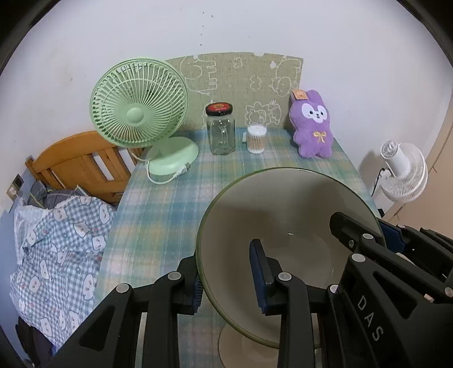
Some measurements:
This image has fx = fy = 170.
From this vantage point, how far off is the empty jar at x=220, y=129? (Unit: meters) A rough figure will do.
0.42 m
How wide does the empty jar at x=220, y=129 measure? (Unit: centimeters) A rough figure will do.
7 cm
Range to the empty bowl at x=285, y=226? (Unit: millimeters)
143 mm
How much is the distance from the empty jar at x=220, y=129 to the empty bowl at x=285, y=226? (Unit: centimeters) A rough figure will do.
35 cm
